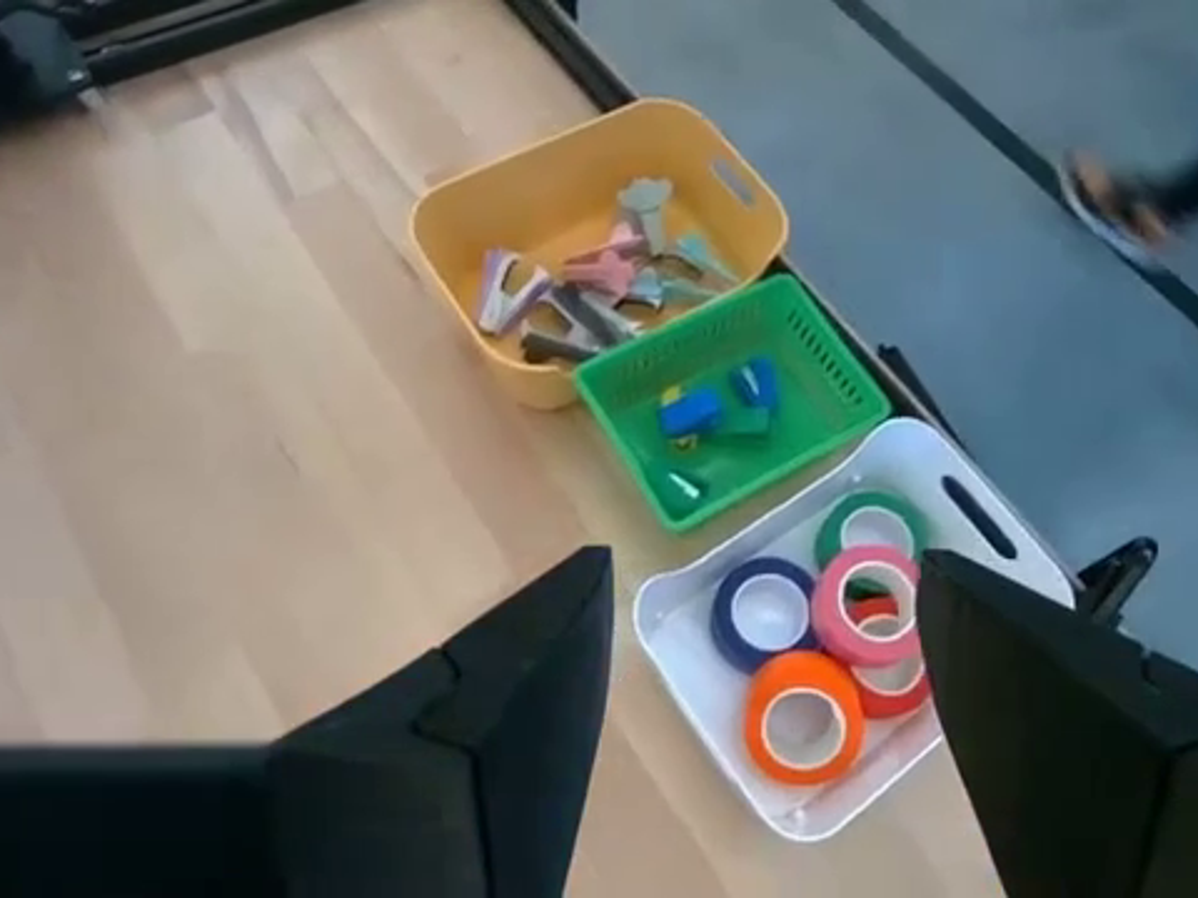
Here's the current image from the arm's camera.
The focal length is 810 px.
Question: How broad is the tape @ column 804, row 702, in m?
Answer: 0.058 metres

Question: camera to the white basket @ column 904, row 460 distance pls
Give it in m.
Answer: 0.459 metres

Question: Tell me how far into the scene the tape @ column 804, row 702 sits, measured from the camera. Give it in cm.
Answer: 41.1 centimetres

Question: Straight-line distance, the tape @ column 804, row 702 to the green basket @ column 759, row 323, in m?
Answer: 0.234 metres

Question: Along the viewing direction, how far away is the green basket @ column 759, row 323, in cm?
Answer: 51.6 centimetres

